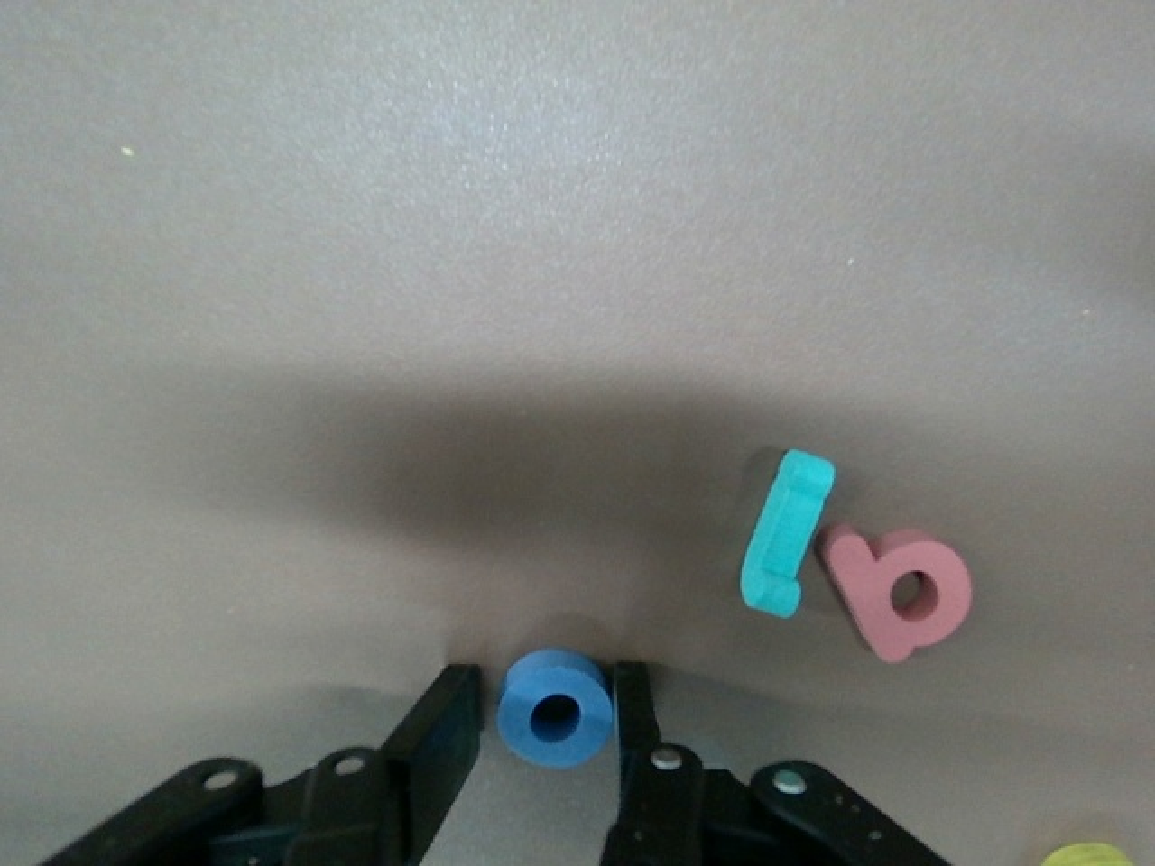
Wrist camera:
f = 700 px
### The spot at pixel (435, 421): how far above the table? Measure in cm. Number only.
0.0

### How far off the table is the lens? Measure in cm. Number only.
13.7

